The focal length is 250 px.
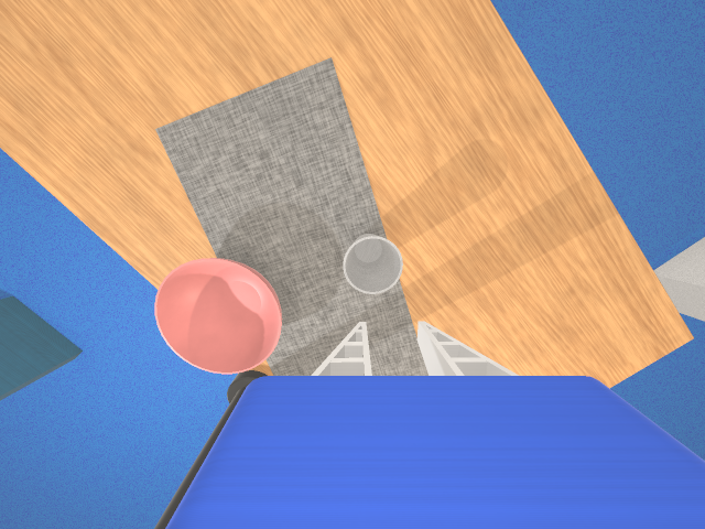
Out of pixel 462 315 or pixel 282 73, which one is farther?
pixel 462 315

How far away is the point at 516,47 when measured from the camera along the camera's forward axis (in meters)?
0.346

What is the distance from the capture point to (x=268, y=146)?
0.379 metres

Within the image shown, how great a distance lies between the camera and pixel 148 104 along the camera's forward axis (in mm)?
369

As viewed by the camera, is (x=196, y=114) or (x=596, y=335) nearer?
(x=196, y=114)

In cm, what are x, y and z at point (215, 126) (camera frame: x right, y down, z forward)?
(-20.7, -20.9, 37.3)

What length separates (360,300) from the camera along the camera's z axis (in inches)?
17.30

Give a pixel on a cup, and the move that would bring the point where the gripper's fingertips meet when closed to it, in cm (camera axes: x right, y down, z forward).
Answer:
(372, 265), offset (0.6, -4.5, 23.3)

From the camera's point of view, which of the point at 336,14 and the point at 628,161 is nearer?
the point at 336,14

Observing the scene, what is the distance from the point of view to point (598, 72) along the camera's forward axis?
1014mm

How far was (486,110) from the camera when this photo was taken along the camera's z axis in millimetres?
366

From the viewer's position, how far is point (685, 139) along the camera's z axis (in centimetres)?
107.2

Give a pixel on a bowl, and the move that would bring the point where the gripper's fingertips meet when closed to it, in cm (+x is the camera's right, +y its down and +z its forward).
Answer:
[218, 315], offset (-26.7, 4.6, 27.2)

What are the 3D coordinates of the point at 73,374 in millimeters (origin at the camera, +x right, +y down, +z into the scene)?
(-1583, 621, 1400)

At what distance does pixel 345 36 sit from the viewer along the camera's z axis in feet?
1.133

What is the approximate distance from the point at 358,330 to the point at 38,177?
0.591 meters

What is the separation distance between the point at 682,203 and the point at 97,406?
3233 millimetres

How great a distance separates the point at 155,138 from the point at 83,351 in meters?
1.678

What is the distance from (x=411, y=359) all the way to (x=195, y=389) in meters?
1.487
